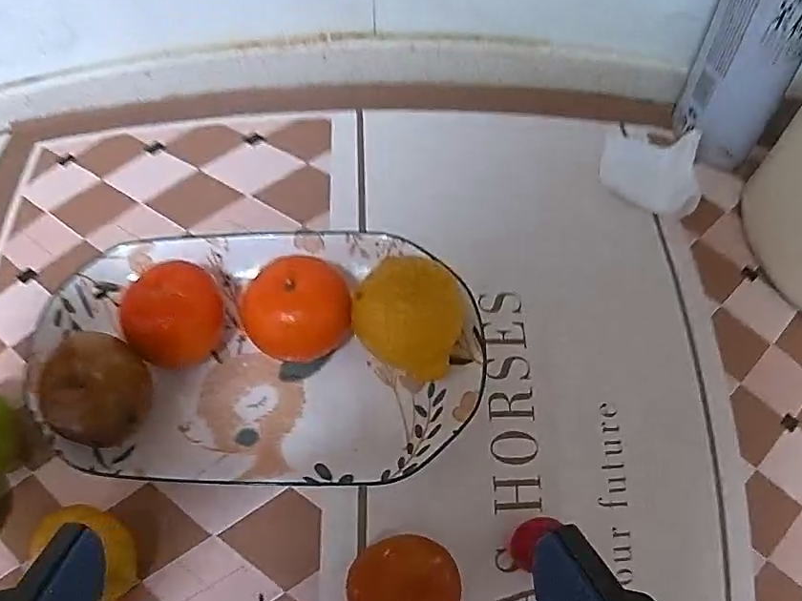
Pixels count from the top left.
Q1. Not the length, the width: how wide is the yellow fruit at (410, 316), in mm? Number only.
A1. 61

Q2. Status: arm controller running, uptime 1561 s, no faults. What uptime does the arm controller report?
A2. 1561 s

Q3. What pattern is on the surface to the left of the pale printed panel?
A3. It has a brown and pale pink diamond checked pattern.

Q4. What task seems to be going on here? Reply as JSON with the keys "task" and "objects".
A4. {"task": "picking up fruit, possibly to place it on the plate", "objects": ["fruit", "plate"]}

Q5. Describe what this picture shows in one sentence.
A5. A decorated oval plate with several round fruits on it sits on a patterned surface, with more fruit around it and dark gripper fingers at the bottom edge.

